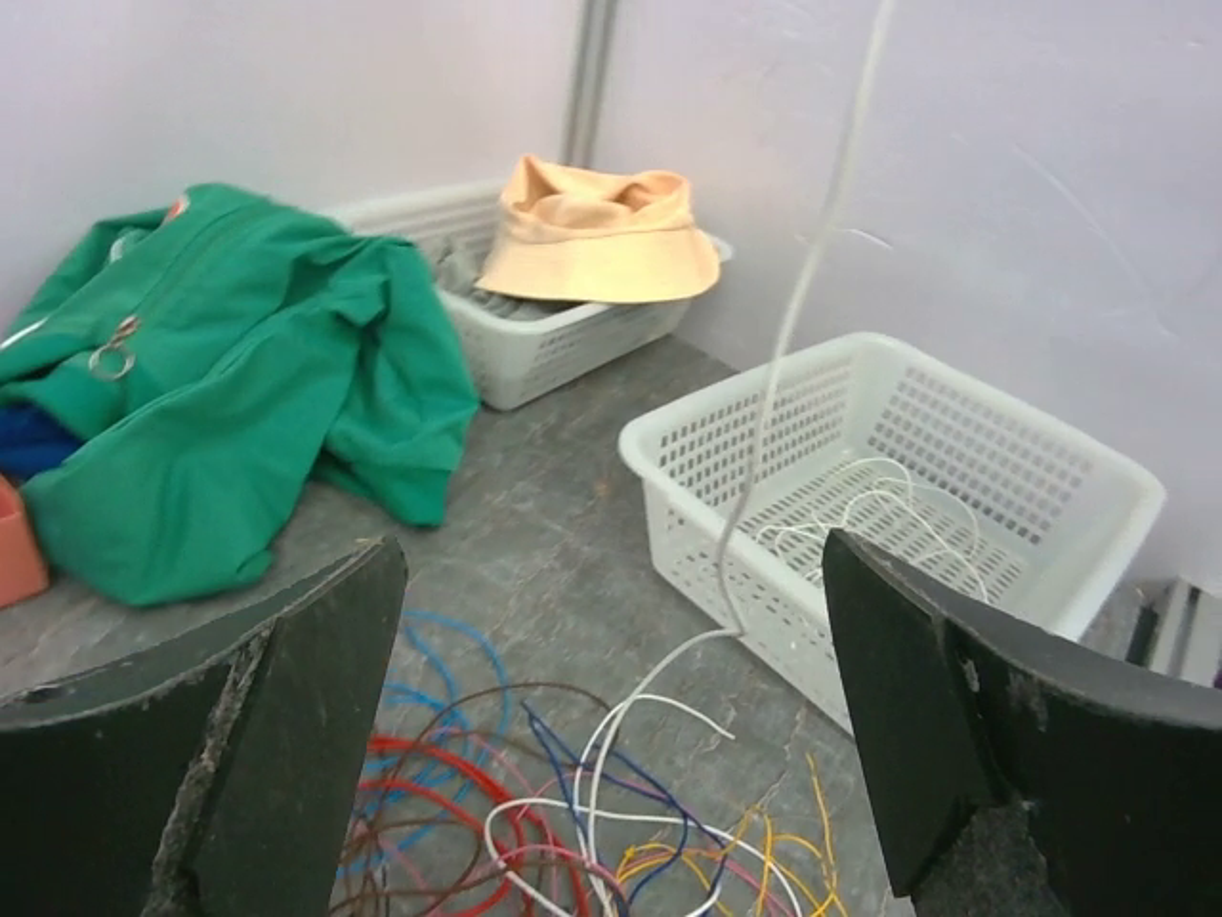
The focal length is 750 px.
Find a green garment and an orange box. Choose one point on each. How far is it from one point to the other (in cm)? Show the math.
Green garment: pixel (291, 348), depth: about 47.6 cm
Orange box: pixel (23, 568), depth: about 39.8 cm
Gap across the image: about 17.0 cm
Depth gap = 47.6 - 39.8 = 7.8 cm
Straight-line distance = sqrt(gap across the image^2 + depth gap^2) = sqrt(17.0^2 + 7.8^2) = 18.7 cm
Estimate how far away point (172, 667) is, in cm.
8.3
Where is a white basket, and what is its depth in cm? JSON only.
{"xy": [1066, 511], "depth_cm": 58.2}
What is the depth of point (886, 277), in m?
0.700
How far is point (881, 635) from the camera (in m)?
0.117
